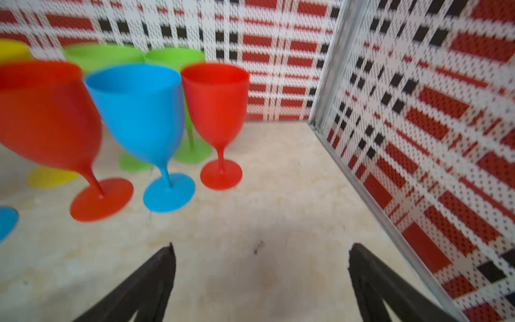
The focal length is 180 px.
In the gripper frame, the vertical correction needed to align with the green goblet at (176, 58) is 92 mm up.
To line up with the stem at (163, 169), the gripper must shift left.
